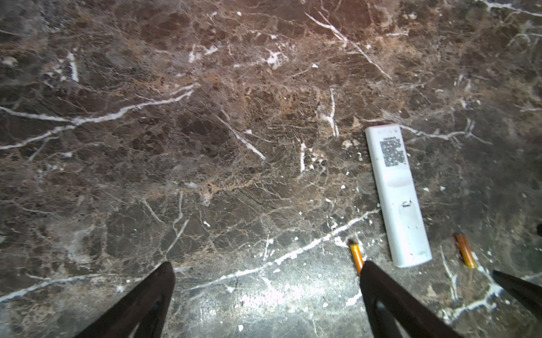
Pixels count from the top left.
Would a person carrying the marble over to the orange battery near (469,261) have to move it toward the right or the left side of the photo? right
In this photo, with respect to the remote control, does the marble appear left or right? left
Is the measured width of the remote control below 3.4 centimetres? no
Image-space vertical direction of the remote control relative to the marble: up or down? down
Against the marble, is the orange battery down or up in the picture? down
